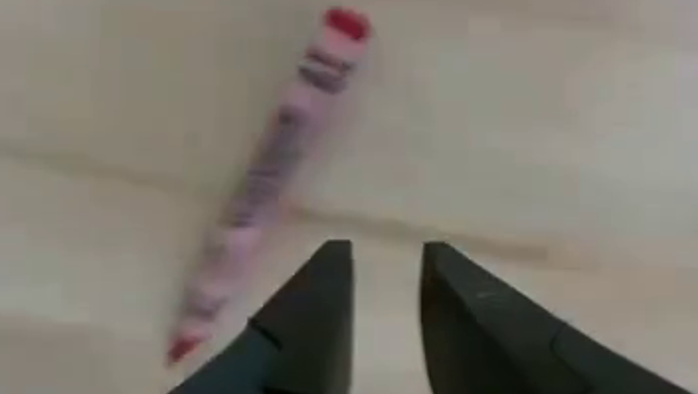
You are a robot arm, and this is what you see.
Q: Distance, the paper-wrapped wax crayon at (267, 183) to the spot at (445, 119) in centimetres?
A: about 4.0 cm
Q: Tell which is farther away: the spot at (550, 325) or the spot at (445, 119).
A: the spot at (445, 119)
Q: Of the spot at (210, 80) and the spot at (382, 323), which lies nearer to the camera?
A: the spot at (210, 80)
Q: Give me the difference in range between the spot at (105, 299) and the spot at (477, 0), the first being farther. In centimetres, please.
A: about 3.3 cm
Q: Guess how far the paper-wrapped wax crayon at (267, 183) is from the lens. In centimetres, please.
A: about 13.8 cm
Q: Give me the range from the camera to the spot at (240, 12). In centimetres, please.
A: about 12.1 cm
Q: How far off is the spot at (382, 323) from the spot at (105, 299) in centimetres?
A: about 6.6 cm
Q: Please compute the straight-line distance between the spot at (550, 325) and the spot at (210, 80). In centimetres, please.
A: about 8.1 cm
